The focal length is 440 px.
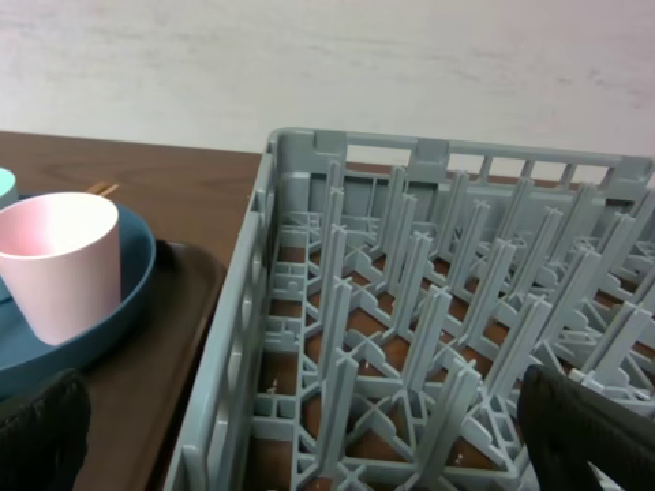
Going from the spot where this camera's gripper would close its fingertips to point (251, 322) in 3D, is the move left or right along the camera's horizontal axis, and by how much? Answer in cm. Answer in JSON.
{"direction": "left", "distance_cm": 3.4}

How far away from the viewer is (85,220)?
284 mm

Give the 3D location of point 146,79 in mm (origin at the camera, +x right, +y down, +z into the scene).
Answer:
(-232, -213, 549)

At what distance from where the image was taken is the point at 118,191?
0.474 metres

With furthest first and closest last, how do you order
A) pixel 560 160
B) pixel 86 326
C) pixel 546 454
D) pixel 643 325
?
1. pixel 560 160
2. pixel 86 326
3. pixel 643 325
4. pixel 546 454

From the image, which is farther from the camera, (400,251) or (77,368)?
(400,251)

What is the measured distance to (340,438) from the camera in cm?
21.8

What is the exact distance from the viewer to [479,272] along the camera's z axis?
377mm

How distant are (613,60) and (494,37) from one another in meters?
0.143

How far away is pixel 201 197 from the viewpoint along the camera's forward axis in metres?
0.486

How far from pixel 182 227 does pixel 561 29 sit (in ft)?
1.565

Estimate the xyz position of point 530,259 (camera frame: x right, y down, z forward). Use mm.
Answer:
(154, 11, 350)

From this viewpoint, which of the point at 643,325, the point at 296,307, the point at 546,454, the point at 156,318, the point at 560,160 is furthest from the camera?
the point at 560,160

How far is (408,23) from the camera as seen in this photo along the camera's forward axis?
1.691 ft

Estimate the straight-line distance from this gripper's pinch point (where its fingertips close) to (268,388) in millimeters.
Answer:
195

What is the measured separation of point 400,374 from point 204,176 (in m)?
0.352

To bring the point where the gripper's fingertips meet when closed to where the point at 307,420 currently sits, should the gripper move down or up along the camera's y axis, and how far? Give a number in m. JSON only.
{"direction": "down", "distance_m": 0.068}

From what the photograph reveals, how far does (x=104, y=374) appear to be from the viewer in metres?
0.272

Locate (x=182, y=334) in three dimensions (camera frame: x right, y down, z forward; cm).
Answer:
(-10.4, 6.4, 30.9)

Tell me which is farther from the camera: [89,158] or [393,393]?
[89,158]

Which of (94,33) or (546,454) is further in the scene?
(94,33)

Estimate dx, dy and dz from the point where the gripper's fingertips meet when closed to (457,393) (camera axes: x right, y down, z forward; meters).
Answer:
(0.064, 0.030, 0.103)

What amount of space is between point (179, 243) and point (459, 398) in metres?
0.270

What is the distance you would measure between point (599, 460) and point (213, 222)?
40.4cm

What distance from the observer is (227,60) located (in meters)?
0.537

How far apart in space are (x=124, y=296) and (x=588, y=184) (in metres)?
0.380

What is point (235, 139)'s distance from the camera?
1.946ft
